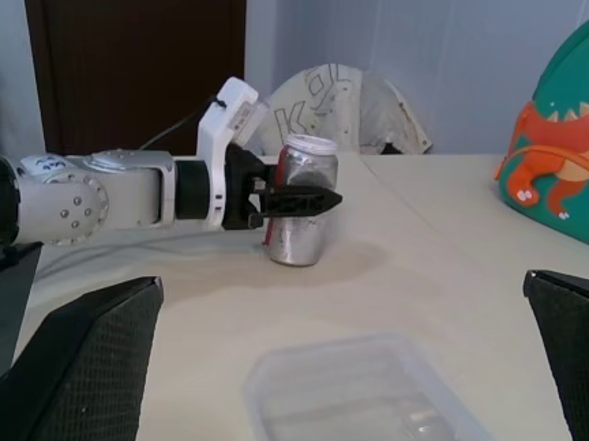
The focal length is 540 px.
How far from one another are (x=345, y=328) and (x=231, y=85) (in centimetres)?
20.9

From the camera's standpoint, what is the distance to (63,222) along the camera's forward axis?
0.364 metres

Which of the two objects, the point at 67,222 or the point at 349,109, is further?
the point at 349,109

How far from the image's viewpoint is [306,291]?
1.469ft

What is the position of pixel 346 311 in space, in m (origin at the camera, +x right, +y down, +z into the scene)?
(0.042, 0.073, 0.427)

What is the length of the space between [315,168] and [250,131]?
0.205 feet

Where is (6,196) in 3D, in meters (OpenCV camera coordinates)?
(-0.179, -0.015, 0.338)

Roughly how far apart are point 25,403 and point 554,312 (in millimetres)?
82

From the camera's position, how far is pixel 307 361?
0.351 meters

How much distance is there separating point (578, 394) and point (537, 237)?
1.818 feet

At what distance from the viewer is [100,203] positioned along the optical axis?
37.8 centimetres

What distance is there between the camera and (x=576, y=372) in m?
0.083

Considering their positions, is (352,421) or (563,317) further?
(352,421)

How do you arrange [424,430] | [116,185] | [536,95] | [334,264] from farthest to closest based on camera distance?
[536,95] → [334,264] → [116,185] → [424,430]

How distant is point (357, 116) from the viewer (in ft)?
4.577

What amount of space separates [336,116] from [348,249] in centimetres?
96.2

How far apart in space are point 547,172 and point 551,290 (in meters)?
0.574

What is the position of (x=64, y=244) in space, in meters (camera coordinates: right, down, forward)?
(-0.162, 0.017, 0.380)

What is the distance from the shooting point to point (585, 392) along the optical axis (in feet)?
0.264

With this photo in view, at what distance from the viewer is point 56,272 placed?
43.5cm

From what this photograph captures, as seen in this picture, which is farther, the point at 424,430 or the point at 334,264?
the point at 334,264

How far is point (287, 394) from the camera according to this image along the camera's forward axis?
333mm

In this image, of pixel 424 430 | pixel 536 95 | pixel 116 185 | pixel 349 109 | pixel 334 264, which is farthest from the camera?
pixel 349 109
